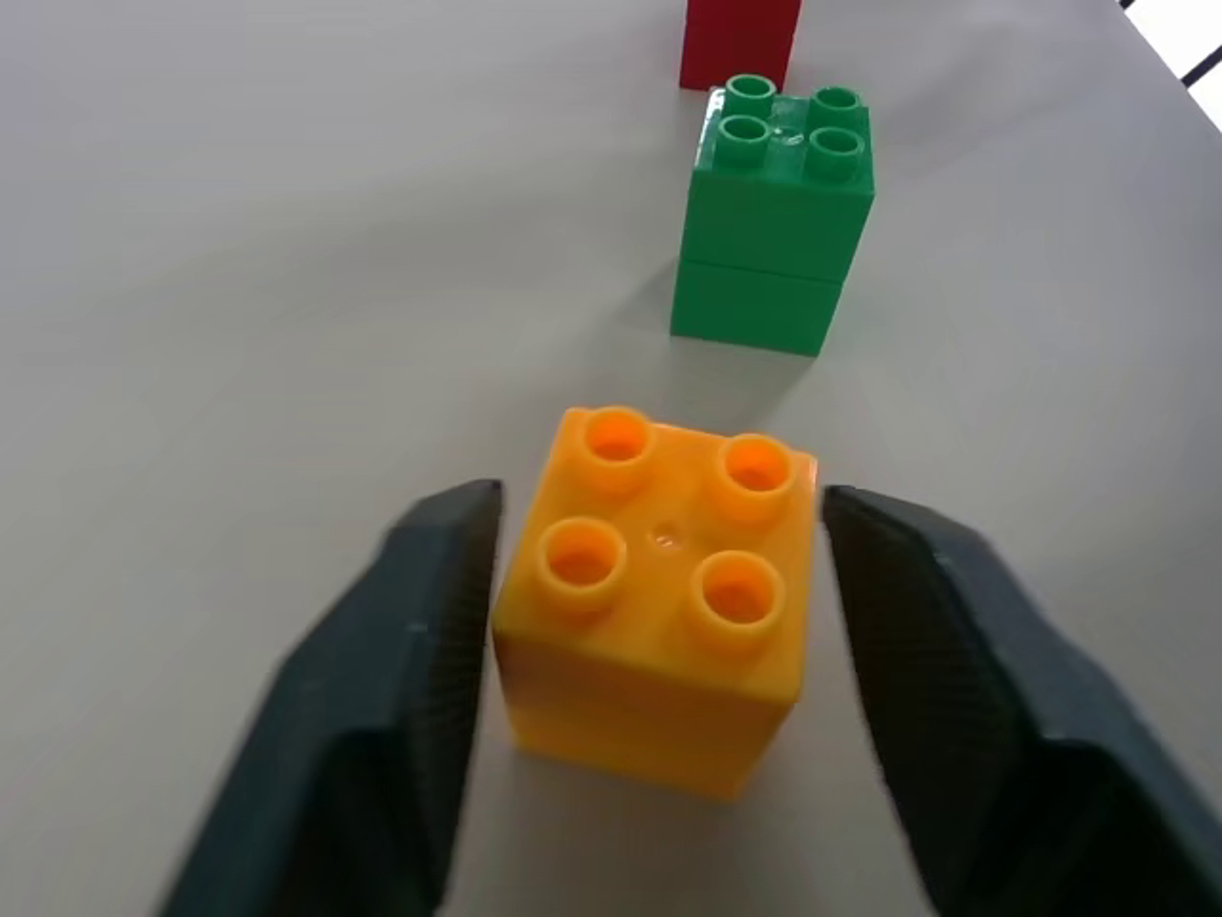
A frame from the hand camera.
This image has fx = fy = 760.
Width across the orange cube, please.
About 3.3 centimeters, judging by the image.
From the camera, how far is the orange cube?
Roughly 8.3 centimeters.
